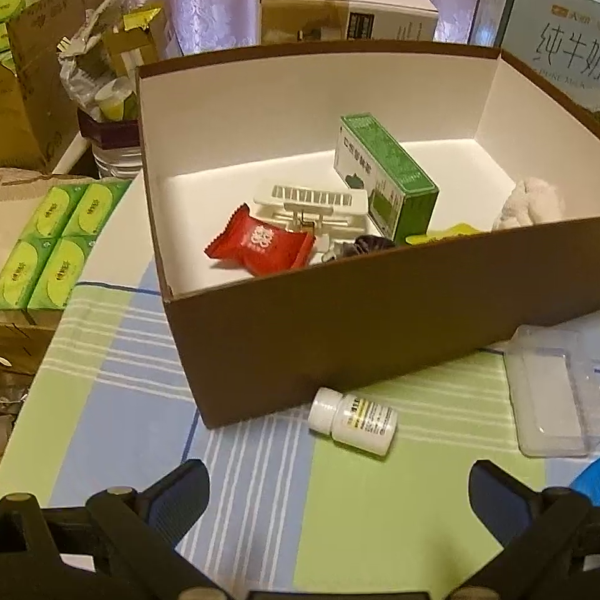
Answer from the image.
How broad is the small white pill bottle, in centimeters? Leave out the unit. 2.7
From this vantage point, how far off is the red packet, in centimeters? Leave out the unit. 31.3
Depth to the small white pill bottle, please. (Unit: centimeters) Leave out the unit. 25.1
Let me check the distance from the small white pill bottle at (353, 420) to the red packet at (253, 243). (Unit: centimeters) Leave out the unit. 14.5
